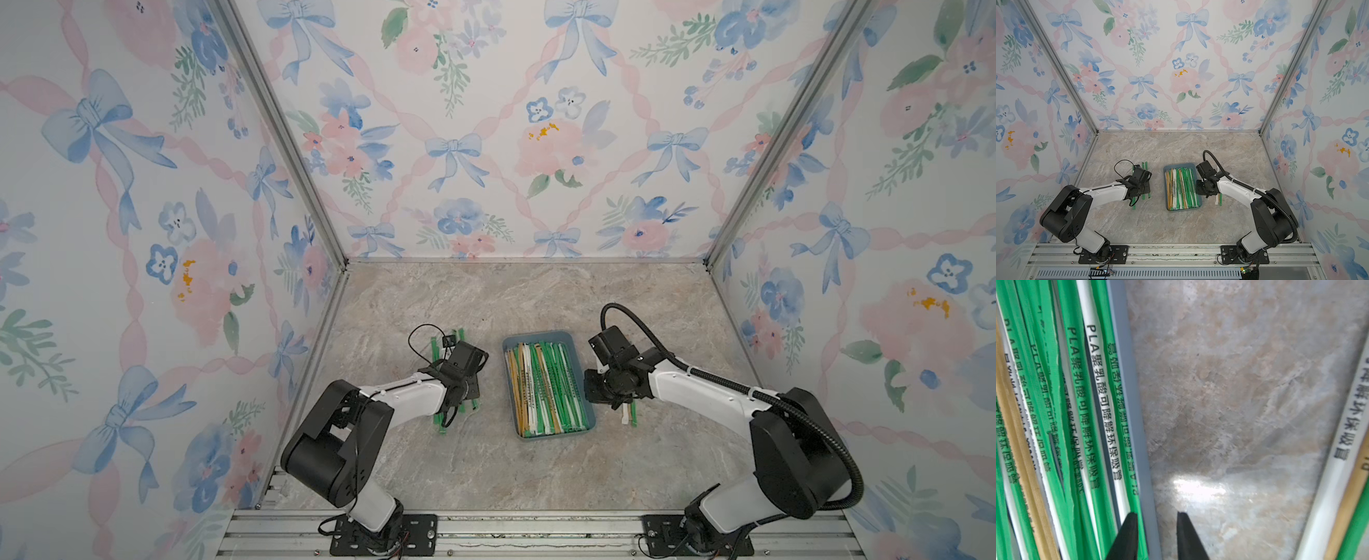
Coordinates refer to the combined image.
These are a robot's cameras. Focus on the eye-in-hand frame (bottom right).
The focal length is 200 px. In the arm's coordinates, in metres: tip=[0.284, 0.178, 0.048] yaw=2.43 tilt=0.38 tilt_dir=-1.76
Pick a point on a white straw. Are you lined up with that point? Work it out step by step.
White straw: at (1368, 386)
Spot straight below the gripper: (1177, 485)
Gap right in the image ~ 0.094 m
Gap up in the image ~ 0.061 m
Image right, in the arm's axes = (cos(yaw), sin(yaw)) = (cos(2.43), sin(2.43)) = (-0.757, 0.653)
Image up, in the arm's axes = (-sin(yaw), cos(yaw)) = (-0.653, -0.757)
Move = gap right * image right + gap up * image up = 0.094 * (-0.757, 0.653) + 0.061 * (-0.653, -0.757) = (-0.111, 0.015) m
Target = tip + move = (0.284, 0.178) + (-0.111, 0.015) = (0.173, 0.193) m
Distance to move = sqrt((-0.111)**2 + 0.015**2) = 0.112 m
Lined up (within 0.02 m)? 0.112 >= 0.02, so no
